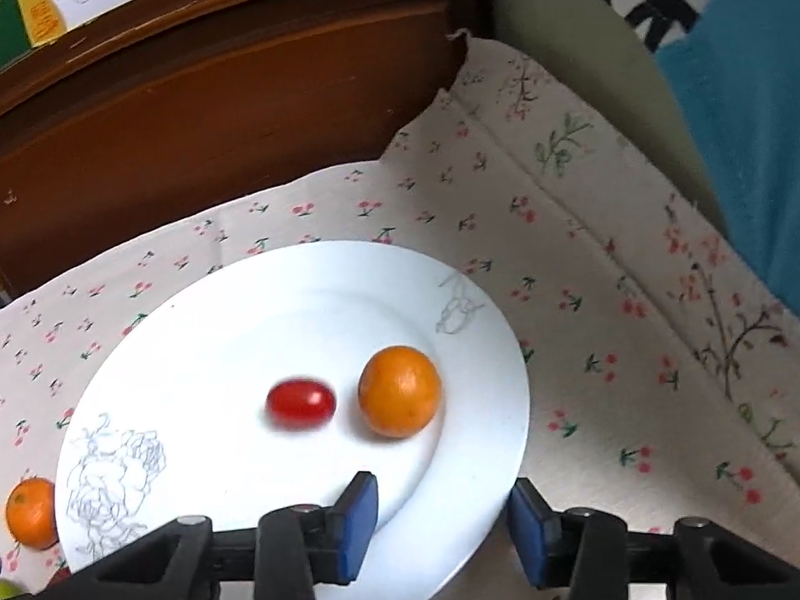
Is the cherry tomato at column 298, row 401's width bigger than 0.7 cm? Yes or no?
Answer: yes
Would you mind estimating how wide the small orange at column 398, row 385 is? Round it.
Answer: 3 cm
Depth of the cherry tomato at column 298, row 401 from the viewer? Round it.
Answer: 17 cm
